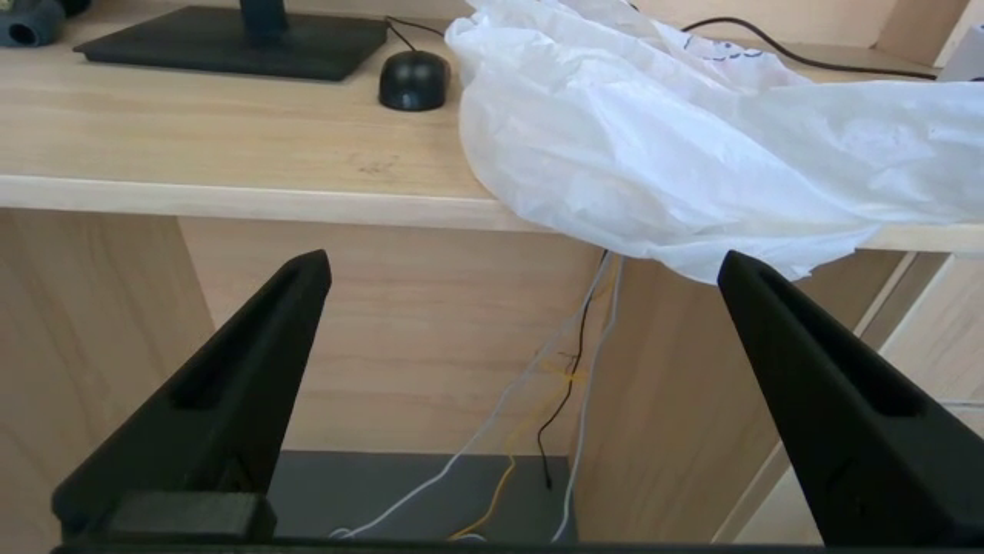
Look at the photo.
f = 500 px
To move the bag seen at <654, 143> closer to the middle of the picture, which way would it have to go, left or right?
A. right
B. left
B
If a hand at the photo's centre reaches for the bag seen at <654, 143>, does it go right or left?
A. right
B. left
A
